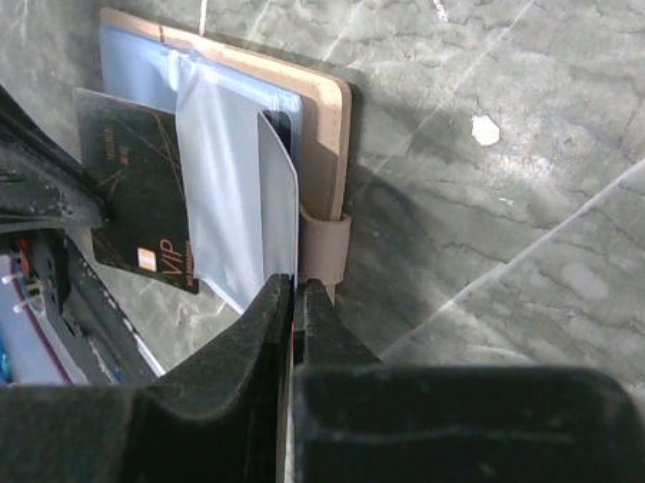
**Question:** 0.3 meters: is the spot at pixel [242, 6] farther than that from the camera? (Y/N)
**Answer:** N

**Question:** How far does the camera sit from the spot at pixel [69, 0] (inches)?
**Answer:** 10.9 inches

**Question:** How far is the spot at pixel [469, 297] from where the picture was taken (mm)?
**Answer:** 147 millimeters

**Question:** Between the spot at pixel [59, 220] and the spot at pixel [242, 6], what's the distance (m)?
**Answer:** 0.124 meters

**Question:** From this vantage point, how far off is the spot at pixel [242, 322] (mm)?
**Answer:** 109 millimeters

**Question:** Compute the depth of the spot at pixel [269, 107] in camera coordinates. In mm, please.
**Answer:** 161 millimeters

